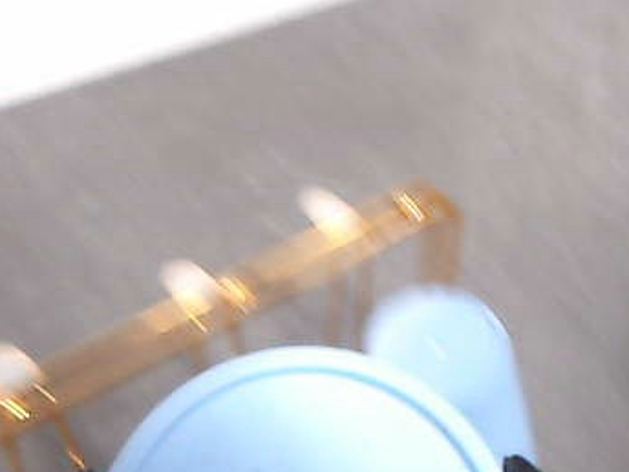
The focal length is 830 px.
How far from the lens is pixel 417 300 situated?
1.173 ft

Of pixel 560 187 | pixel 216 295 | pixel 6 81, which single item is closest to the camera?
pixel 216 295

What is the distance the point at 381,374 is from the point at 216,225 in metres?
0.52

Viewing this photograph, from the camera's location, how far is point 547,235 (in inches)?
24.61

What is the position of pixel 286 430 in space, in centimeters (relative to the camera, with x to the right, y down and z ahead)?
(-0.4, 2.6, 11.0)

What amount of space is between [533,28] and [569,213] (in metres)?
0.30

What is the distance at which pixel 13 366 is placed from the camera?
1.043 ft

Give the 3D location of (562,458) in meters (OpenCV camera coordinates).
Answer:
(0.142, 0.128, 0.473)

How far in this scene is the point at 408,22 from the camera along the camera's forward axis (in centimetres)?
87.9

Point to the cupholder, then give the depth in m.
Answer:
(253,291), 0.316 m

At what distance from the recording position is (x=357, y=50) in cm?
83.1

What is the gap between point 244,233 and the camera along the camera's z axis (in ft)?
2.03

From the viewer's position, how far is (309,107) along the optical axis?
75.2cm

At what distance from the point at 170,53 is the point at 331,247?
20.70 inches

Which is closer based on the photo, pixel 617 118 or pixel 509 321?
pixel 509 321

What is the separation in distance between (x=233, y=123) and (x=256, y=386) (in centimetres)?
63.0

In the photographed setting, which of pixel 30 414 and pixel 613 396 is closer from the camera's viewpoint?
pixel 30 414

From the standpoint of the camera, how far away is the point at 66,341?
529mm
